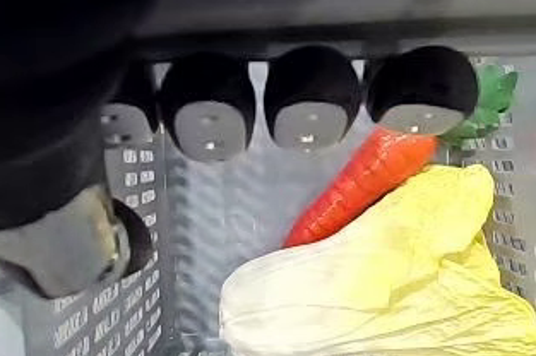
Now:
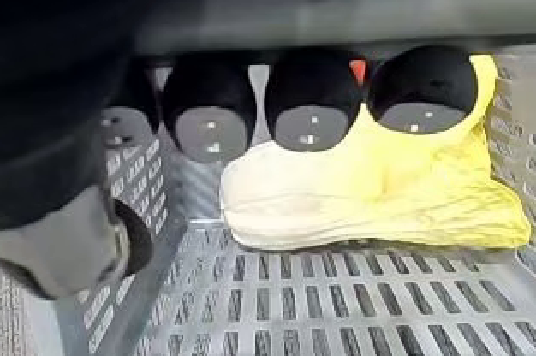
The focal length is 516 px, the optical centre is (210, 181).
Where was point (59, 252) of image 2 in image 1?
on the gripper
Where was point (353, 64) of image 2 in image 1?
on the gripper
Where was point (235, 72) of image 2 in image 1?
on the gripper
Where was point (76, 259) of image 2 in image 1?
on the gripper
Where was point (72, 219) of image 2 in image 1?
on the gripper
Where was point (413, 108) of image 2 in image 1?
on the gripper
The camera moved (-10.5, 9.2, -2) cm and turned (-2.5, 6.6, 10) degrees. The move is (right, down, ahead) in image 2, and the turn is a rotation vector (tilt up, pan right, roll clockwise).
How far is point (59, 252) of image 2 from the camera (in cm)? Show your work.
Match in image 1: it moves with the camera, so can't triangulate
Depth ≈ 8.5 cm
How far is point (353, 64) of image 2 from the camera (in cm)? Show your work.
Match in image 1: it moves with the camera, so can't triangulate
Depth ≈ 8.7 cm
